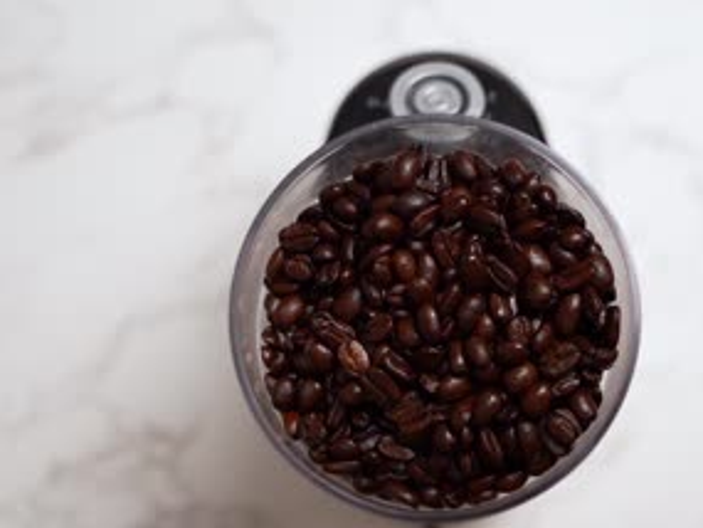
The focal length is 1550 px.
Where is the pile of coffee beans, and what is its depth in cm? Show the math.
Location: (437, 329)
Opposite edges: (299, 440), (578, 213)
Span in pixels = √((578 − 299)² + (440 − 213)²) = 360 px
Real span ≈ 10.0 cm
Depth = focal length × real span ÷ span in pixels = 1550 × 10.0 ÷ 360 = 43.1 cm
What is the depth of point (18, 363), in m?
0.533
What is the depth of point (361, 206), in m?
0.443
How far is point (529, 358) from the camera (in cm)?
43.0
